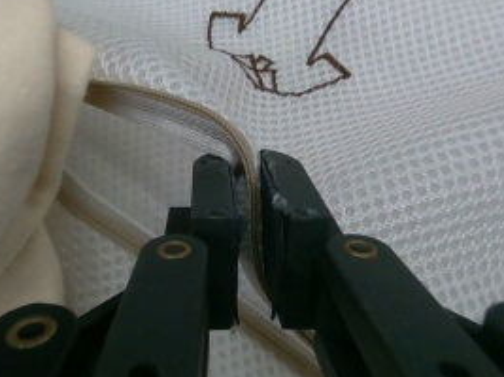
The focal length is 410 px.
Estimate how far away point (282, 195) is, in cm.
8.4
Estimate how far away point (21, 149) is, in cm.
9.5
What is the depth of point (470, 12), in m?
0.16
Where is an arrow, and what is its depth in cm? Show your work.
Position in the image: (278, 32)
Endpoints: (209, 19), (329, 30)
Apparent span = sqrt((329 - 209)^2 + (30 - 19)^2) = 121 px
True span ≈ 5.0 cm
Depth = focal length * true span / apparent span = 410 * 5.0 / 121 = 16.9 cm
